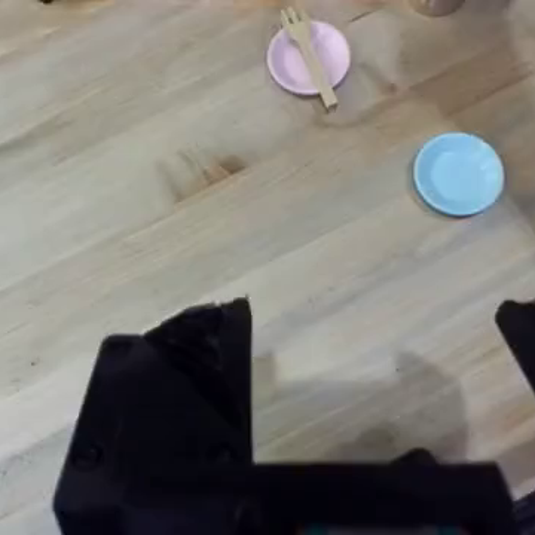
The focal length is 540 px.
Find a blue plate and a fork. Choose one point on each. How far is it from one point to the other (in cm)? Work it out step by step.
Blue plate: at (456, 168), depth ≈ 49.4 cm
Fork: at (302, 30), depth ≈ 52.7 cm
Gap in the image plane ≈ 19.7 cm
Depth gap = 52.7 - 49.4 = 3.3 cm
Total distance = sqrt(gap in the image plane^2 + depth gap^2) = sqrt(19.7^2 + 3.3^2) = 20.0 cm
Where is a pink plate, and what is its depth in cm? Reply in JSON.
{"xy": [284, 60], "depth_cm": 52.7}
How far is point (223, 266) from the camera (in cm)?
48.8
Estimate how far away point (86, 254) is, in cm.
49.7
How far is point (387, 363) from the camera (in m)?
0.46
